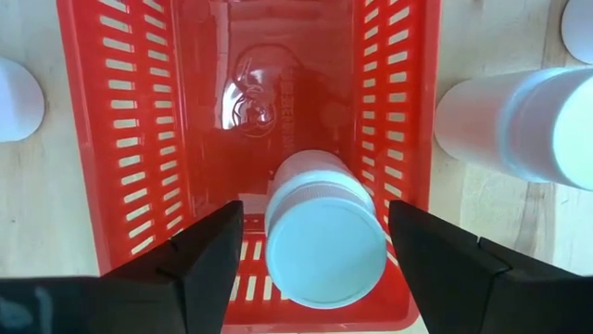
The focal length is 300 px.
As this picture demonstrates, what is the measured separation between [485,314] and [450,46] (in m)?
0.127

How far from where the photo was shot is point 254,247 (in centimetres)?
15.9

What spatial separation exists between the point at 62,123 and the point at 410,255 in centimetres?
17.2

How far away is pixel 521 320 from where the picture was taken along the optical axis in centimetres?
5.4

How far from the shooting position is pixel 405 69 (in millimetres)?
104

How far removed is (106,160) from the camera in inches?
4.04

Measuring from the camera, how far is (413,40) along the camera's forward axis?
0.322 feet

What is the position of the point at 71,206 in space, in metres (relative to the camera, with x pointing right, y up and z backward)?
(-0.120, -0.023, -0.161)

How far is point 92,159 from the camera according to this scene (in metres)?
0.097

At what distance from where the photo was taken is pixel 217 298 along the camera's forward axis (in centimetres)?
7.8

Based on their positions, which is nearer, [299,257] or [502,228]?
[299,257]

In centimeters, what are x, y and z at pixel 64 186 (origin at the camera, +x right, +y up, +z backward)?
(-12.2, -1.2, -15.9)

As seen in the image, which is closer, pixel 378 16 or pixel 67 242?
pixel 378 16

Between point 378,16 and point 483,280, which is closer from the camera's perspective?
point 483,280

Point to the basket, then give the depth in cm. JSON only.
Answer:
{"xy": [121, 139], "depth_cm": 11.1}

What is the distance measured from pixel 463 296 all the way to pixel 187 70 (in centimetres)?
14.2

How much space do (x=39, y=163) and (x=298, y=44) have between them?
0.148 meters

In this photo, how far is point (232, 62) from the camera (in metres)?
0.146
